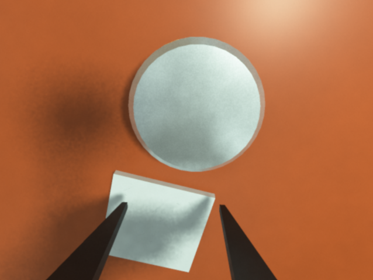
**Question:** Please tell me the depth of the can seen at 196,103 as seen from the camera.
**Answer:** 0.144 metres

**Question:** what depth is the tile seen at 158,220 at
**Answer:** 0.209 metres

**Question:** Estimate the distance that separates the tile seen at 158,220 and the can seen at 196,103.
**Answer:** 0.116 metres

**Question:** How far into the scene is the point at 208,33, counting from the camera?
**Answer:** 0.163 metres

